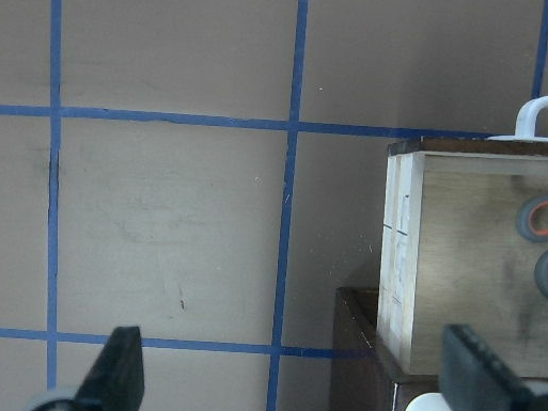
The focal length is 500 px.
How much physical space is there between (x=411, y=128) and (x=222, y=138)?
19.1 centimetres

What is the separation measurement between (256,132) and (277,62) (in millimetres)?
72

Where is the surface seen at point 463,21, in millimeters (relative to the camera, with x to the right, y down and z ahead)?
(186, -181, 500)

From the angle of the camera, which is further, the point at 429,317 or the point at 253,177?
the point at 253,177

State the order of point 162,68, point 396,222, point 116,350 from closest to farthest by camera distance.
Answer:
point 116,350, point 396,222, point 162,68

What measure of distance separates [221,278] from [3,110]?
0.914 ft

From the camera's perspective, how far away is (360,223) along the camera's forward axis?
1.710 feet

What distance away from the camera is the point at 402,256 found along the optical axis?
0.354 m

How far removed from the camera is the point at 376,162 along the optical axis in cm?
51.4

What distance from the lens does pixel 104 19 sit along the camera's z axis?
1.597 ft

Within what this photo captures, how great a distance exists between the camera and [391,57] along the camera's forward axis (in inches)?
19.76

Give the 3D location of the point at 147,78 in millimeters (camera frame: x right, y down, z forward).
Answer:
(-126, -127, 495)

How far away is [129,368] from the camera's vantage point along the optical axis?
12.9 centimetres

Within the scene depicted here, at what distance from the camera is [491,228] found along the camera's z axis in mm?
398

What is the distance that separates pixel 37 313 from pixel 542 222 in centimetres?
48.7

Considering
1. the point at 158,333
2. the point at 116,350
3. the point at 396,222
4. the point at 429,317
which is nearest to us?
the point at 116,350

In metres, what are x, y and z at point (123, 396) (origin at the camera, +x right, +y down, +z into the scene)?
(-0.037, 0.048, 0.122)

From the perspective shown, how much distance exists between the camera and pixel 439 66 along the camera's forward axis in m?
0.505

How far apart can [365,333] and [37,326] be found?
347mm

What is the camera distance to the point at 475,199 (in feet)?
1.301

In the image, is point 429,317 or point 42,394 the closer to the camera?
point 429,317

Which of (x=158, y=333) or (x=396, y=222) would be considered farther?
(x=158, y=333)

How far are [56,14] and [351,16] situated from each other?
291 millimetres
